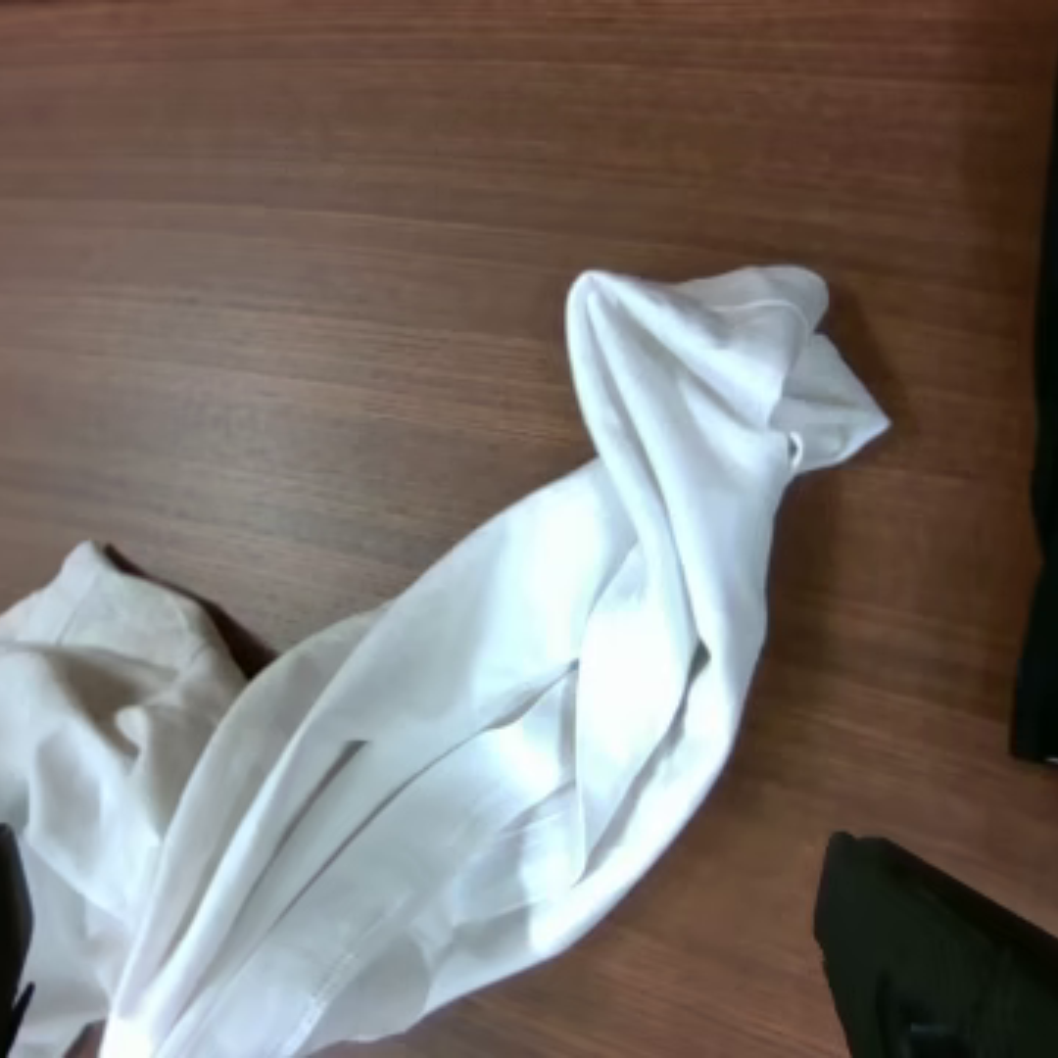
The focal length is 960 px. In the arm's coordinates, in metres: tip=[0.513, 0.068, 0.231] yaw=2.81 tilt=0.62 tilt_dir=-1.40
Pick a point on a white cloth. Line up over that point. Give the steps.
White cloth: at (324, 841)
Spot straight below the gripper: (670, 711)
Offset right in the image ≈ -0.107 m
Offset up in the image ≈ -0.043 m
Image right, in the arm's axes = (cos(yaw), sin(yaw)) = (cos(2.81), sin(2.81)) = (-0.946, 0.326)
Image up, in the arm's axes = (-sin(yaw), cos(yaw)) = (-0.326, -0.946)
Move = offset right · image right + offset up · image up = -0.107 · (-0.946, 0.326) + (-0.043) · (-0.326, -0.946) = (0.115, 0.006) m
Goal = tip + move = (0.513, 0.068) + (0.115, 0.006) = (0.628, 0.074) m
Distance to move = √(0.115² + 0.006²) = 0.115 m
Lined up to begin with (within 0.02 m)? 0.115 ≥ 0.02, so no
